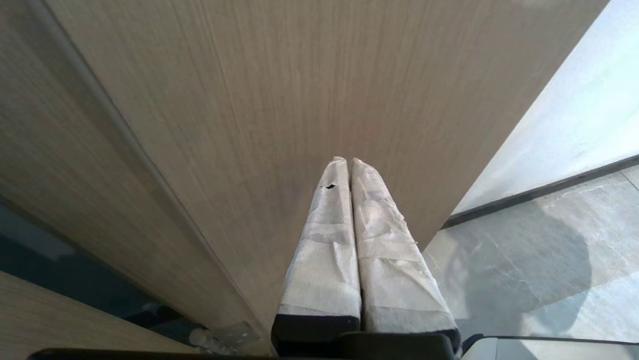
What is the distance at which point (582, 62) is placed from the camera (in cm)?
46.8

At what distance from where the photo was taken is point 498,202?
0.865 meters

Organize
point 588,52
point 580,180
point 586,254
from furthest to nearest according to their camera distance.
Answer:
1. point 580,180
2. point 586,254
3. point 588,52

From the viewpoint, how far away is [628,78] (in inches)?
21.74

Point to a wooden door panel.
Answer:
(274,88)

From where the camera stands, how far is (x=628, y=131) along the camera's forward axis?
76.2 cm

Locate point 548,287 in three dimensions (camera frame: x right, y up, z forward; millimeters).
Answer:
(527, -248, 776)

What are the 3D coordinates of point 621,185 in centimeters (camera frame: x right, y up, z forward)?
(82.5, -1.5, 93.1)

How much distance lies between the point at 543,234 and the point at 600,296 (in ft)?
0.558

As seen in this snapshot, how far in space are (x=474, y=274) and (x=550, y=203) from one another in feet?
1.032

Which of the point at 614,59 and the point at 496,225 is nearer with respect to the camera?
the point at 614,59

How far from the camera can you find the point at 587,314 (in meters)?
0.744

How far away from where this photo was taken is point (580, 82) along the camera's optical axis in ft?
1.678

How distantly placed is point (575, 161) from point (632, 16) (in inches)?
18.95

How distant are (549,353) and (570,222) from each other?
53.4cm

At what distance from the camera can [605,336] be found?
722 millimetres

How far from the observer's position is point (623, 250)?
828 millimetres
